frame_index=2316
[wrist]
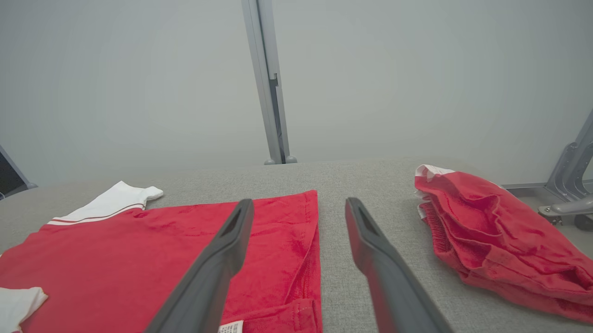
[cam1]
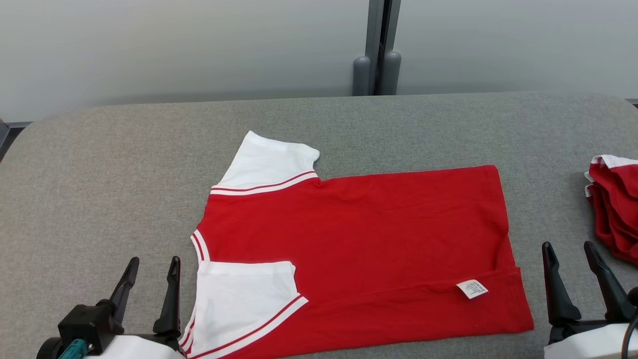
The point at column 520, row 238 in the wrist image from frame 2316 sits 19 centimetres from the camera.
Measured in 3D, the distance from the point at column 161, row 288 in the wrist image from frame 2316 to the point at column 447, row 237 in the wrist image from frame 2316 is 30 centimetres.
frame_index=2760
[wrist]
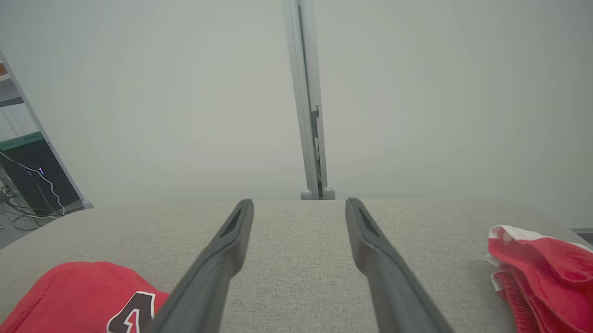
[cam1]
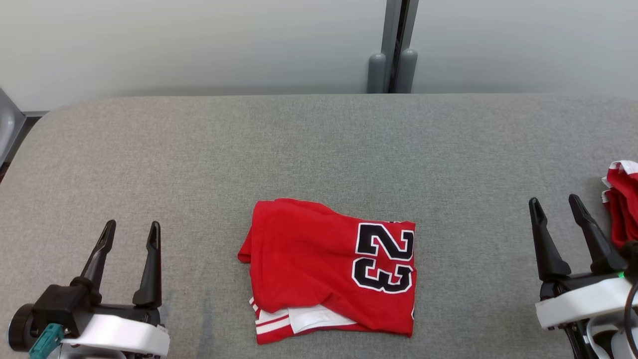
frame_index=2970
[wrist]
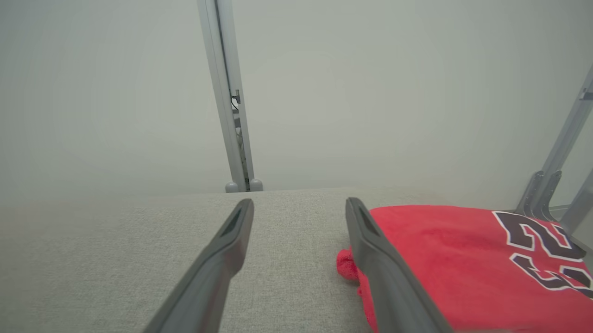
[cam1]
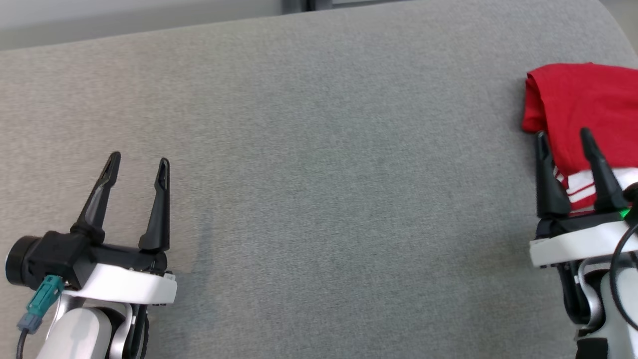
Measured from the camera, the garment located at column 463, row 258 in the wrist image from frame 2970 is 18 centimetres away.
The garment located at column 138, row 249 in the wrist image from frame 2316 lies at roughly 28 centimetres from the camera.
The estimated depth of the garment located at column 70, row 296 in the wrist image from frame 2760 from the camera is 24 centimetres.
